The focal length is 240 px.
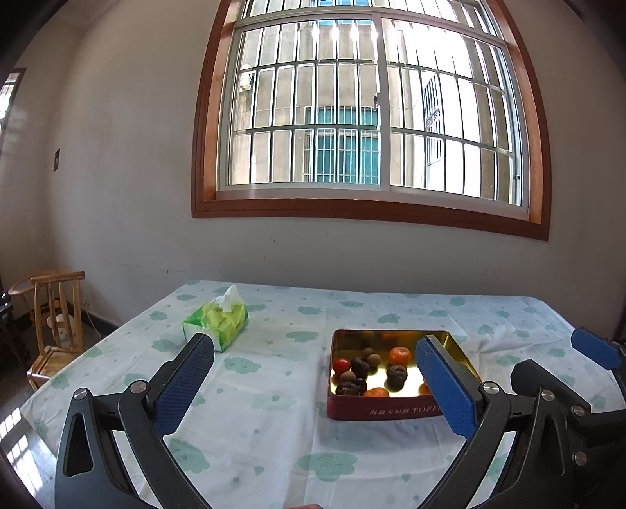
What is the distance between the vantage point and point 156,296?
1054mm

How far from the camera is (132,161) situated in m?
0.89

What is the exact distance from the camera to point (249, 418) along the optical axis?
0.922ft

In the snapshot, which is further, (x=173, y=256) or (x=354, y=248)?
(x=173, y=256)

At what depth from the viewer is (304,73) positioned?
873 mm

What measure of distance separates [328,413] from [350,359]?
14.5 cm

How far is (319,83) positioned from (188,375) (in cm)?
119.4

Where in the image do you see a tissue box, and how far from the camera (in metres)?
(215, 323), 0.434 metres

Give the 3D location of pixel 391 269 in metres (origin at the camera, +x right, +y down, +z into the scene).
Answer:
(0.272, 0.016, 0.828)

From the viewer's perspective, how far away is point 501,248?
73.4 centimetres

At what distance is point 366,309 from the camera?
63.6cm

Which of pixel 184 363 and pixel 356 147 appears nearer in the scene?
pixel 184 363

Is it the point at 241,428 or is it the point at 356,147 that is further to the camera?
the point at 356,147

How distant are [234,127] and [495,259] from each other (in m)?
1.26

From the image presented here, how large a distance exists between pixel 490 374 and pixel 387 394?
9.30 inches

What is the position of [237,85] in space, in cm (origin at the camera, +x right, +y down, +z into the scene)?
(-37.1, -86.5, 88.1)

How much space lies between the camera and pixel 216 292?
705 mm

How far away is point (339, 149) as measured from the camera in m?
0.96
